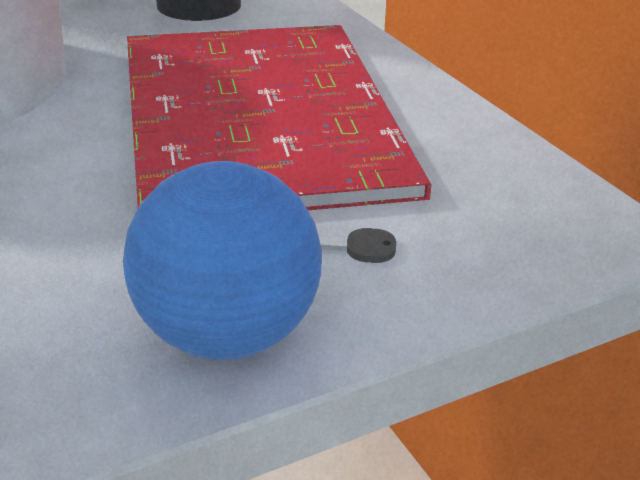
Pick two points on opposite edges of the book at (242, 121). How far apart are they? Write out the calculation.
True size ≈ 13.8 cm
Endpoints: (133, 127), (390, 113)
Size in the image = √((390 − 133)² + (127 − 113)²) = 257 px
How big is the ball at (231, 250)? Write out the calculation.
True size ≈ 7.0 cm
Endpoints: (152, 330), (292, 190)
Size in the image = √((292 − 152)² + (330 − 190)²) = 198 px
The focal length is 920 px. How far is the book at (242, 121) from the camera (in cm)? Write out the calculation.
Depth = focal length × true size ÷ size in the image = 920 × 13.8 ÷ 257 = 49.4 cm
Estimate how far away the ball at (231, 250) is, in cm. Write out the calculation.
Depth = focal length × true size ÷ size in the image = 920 × 7.0 ÷ 198 = 32.5 cm
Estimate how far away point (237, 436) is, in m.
0.32
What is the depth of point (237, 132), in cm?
47.8
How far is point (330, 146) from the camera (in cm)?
46.8
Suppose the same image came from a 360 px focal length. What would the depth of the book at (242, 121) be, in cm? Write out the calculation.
Depth = focal length × true size ÷ size in the image = 360 × 13.8 ÷ 257 = 19.3 cm
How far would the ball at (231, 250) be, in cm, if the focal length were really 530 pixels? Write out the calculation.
Depth = focal length × true size ÷ size in the image = 530 × 7.0 ÷ 198 = 18.7 cm
